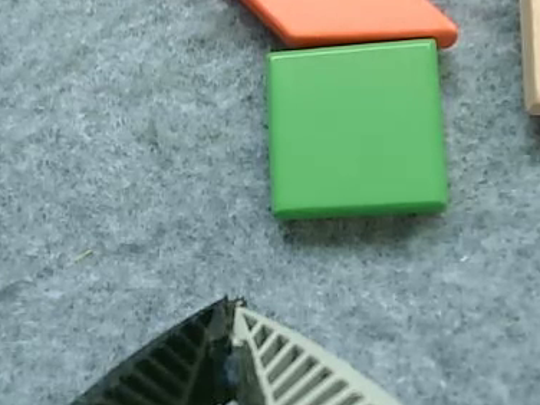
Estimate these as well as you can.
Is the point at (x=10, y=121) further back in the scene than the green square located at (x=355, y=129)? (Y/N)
Y

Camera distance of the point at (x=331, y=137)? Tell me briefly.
131 mm, roughly.

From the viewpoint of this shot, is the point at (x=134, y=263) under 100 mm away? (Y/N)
N

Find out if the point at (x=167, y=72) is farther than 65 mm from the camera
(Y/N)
Y

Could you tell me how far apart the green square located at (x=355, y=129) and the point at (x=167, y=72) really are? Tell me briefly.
About 47 mm, straight-line.

